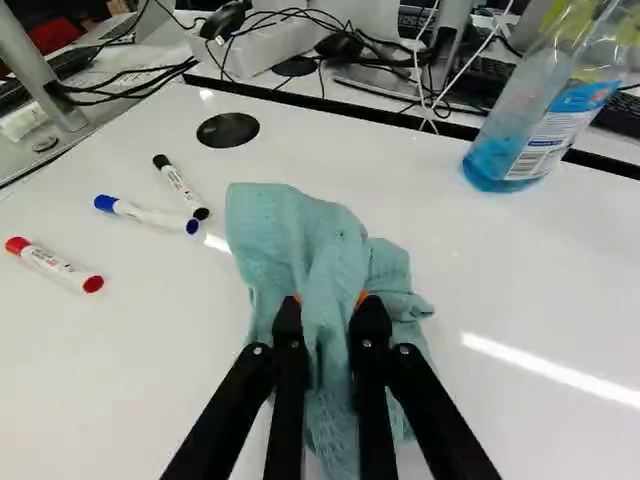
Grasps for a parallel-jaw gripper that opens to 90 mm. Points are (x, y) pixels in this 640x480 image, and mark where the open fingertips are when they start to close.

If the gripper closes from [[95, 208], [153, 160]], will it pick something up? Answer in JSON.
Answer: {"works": false, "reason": "off_balance"}

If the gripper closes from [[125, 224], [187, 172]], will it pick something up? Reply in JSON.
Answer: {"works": true}

